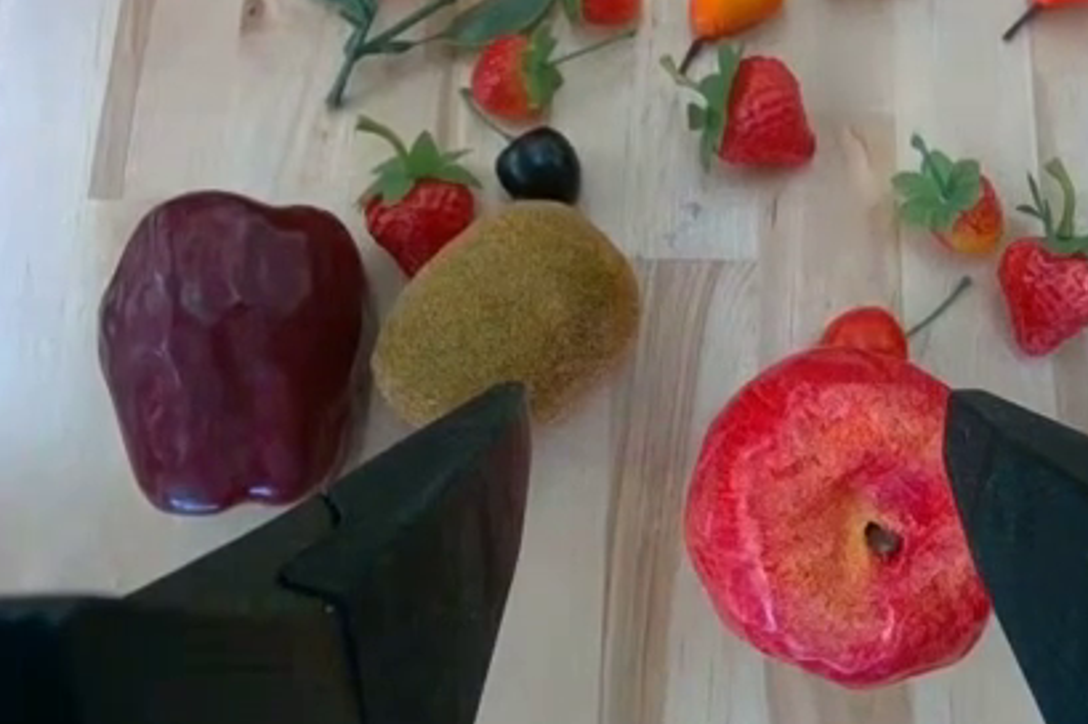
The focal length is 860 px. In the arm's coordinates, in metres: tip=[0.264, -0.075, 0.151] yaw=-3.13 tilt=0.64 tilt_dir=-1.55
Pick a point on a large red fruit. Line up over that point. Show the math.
Large red fruit: pixel (823, 525)
Where the gripper would land: (711, 471)
Error right in the image: about 0.023 m
Error up in the image: about -0.011 m
Image right, in the arm's axes = (cos(yaw), sin(yaw)) = (cos(-3.13), sin(-3.13)) = (-1.000, -0.012)
Image up, in the arm's axes = (-sin(yaw), cos(yaw)) = (0.012, -1.000)
Move = error right * image right + error up * image up = 0.023 * (-1.000, -0.012) + (-0.011) * (0.012, -1.000) = (-0.023, 0.011) m
New position = tip + move = (0.264, -0.075) + (-0.023, 0.011) = (0.241, -0.064) m
Distance to move = sqrt((-0.023)^2 + 0.011^2) = 0.025 m
Lined up before the move (within 0.02 m)? 0.025 >= 0.02, so no
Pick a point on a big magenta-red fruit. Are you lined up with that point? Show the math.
Big magenta-red fruit: pixel (238, 320)
Where the gripper would land: (711, 471)
Error right in the image: about -0.115 m
Error up in the image: about 0.036 m
Image right, in the arm's axes = (cos(yaw), sin(yaw)) = (cos(-3.13), sin(-3.13)) = (-1.000, -0.012)
Image up, in the arm's axes = (-sin(yaw), cos(yaw)) = (0.012, -1.000)
Move = error right * image right + error up * image up = -0.115 * (-1.000, -0.012) + 0.036 * (0.012, -1.000) = (0.115, -0.035) m
New position = tip + move = (0.264, -0.075) + (0.115, -0.035) = (0.379, -0.110) m
Distance to move = sqrt(0.115^2 + (-0.035)^2) = 0.120 m
Lined up (within 0.02 m)? 0.120 >= 0.02, so no
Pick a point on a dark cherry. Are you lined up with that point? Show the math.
Dark cherry: pixel (538, 169)
Where the gripper would land: (711, 471)
Error right in the image: about -0.048 m
Error up in the image: about 0.090 m
Image right, in the arm's axes = (cos(yaw), sin(yaw)) = (cos(-3.13), sin(-3.13)) = (-1.000, -0.012)
Image up, in the arm's axes = (-sin(yaw), cos(yaw)) = (0.012, -1.000)
Move = error right * image right + error up * image up = -0.048 * (-1.000, -0.012) + 0.090 * (0.012, -1.000) = (0.049, -0.089) m
New position = tip + move = (0.264, -0.075) + (0.049, -0.089) = (0.313, -0.164) m
Distance to move = sqrt(0.049^2 + (-0.089)^2) = 0.102 m
Lined up (within 0.02 m)? 0.102 >= 0.02, so no
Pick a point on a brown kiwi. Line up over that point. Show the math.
Brown kiwi: pixel (514, 307)
Where the gripper would land: (711, 471)
Error right in the image: about -0.048 m
Error up in the image: about 0.041 m
Image right, in the arm's axes = (cos(yaw), sin(yaw)) = (cos(-3.13), sin(-3.13)) = (-1.000, -0.012)
Image up, in the arm's axes = (-sin(yaw), cos(yaw)) = (0.012, -1.000)
Move = error right * image right + error up * image up = -0.048 * (-1.000, -0.012) + 0.041 * (0.012, -1.000) = (0.048, -0.040) m
New position = tip + move = (0.264, -0.075) + (0.048, -0.040) = (0.312, -0.115) m
Distance to move = sqrt(0.048^2 + (-0.040)^2) = 0.062 m
Lined up before the move (within 0.02 m)? 0.062 >= 0.02, so no
